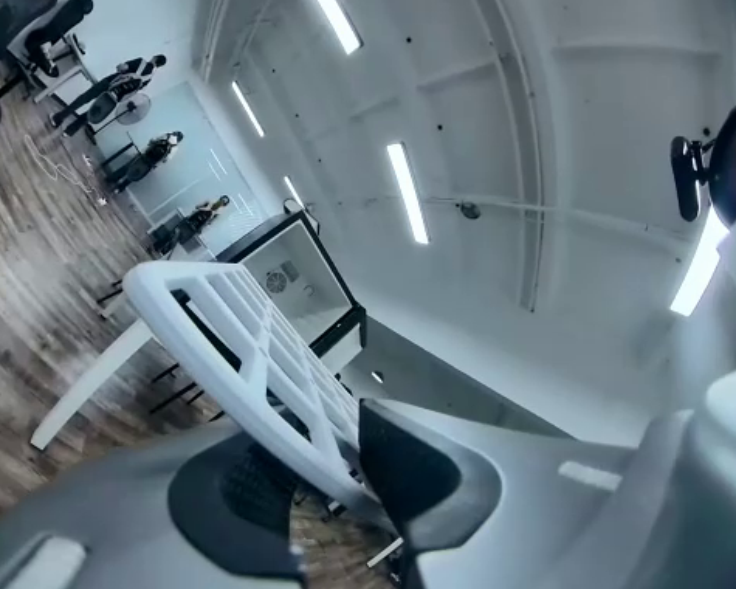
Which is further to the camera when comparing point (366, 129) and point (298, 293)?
point (366, 129)

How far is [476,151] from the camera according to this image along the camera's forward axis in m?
2.15

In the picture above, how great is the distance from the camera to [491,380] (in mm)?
2689

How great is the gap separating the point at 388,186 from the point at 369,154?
535mm

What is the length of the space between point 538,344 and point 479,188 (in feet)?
6.82

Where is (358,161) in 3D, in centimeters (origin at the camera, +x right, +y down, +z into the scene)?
(-9.7, -199.9, 324.3)

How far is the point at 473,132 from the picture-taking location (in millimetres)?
2040

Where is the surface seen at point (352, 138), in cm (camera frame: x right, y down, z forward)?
(-16.7, -226.8, 302.3)

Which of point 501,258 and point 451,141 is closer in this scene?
point 451,141

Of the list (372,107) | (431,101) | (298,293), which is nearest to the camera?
(298,293)

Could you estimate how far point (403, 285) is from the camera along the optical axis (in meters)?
4.07

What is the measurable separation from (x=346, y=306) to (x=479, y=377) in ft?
8.63

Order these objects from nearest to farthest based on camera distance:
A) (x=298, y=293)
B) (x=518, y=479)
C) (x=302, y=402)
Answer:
(x=518, y=479)
(x=302, y=402)
(x=298, y=293)

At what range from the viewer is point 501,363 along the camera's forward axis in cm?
292.8

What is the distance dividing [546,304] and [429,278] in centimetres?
170.1

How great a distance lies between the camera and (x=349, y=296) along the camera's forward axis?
32.79 inches

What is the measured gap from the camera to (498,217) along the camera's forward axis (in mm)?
2418

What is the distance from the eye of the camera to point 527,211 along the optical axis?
215.3 centimetres

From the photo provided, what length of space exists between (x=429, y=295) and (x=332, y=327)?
3.21 m

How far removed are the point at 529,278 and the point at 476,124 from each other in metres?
1.78

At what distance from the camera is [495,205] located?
235.8 cm

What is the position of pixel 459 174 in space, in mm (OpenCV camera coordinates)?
(1061, -1344, 2439)

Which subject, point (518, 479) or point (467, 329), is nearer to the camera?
point (518, 479)
